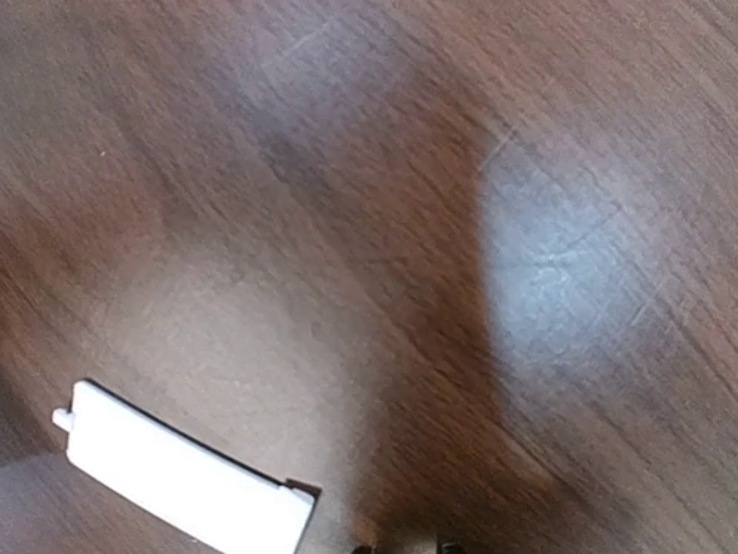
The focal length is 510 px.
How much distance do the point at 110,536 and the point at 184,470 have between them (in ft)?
0.13

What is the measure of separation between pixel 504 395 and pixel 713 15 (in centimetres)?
8.4

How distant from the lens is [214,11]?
0.290ft

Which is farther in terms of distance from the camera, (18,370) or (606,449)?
(18,370)

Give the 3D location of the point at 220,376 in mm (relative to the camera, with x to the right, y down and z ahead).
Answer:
(-30, 19, 96)

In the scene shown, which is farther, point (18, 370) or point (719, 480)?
point (18, 370)

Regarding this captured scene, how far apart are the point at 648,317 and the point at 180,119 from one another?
9.6 cm

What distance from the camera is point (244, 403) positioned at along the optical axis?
9.6 cm

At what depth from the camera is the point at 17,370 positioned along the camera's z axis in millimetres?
108

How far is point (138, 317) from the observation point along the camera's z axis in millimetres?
98

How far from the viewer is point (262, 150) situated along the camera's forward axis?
90 mm

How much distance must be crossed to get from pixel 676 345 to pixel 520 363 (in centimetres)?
3.0

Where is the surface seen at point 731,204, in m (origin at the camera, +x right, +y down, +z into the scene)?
(0.066, -0.014, 0.075)

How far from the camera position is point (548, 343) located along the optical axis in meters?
0.08

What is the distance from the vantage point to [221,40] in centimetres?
8.9

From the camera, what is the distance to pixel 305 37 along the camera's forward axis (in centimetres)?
8.6

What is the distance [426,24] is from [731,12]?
0.06 m

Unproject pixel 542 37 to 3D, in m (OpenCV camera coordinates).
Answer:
(0.030, -0.042, 0.078)

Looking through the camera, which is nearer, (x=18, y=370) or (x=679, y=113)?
(x=679, y=113)

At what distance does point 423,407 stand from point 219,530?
57 mm

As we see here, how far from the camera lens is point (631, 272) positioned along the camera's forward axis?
8.0 cm
